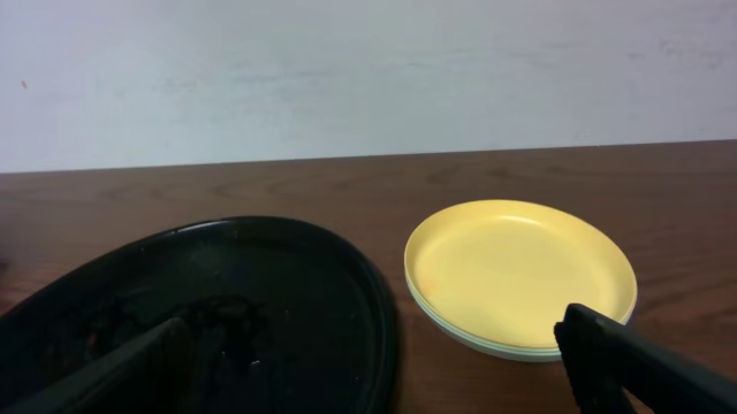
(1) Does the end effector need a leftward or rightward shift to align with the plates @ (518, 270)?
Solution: right
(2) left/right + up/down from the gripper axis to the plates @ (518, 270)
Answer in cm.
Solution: right: 14.0 centimetres; down: 12.6 centimetres
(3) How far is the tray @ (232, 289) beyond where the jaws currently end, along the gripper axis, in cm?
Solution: roughly 22.8 centimetres
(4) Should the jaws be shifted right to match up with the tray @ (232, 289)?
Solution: no
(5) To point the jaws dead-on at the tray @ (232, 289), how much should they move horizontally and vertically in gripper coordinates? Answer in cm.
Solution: left: 13.3 centimetres; down: 15.7 centimetres
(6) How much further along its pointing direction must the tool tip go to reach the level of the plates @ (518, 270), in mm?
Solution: roughly 216 millimetres
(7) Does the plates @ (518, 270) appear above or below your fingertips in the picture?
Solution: above
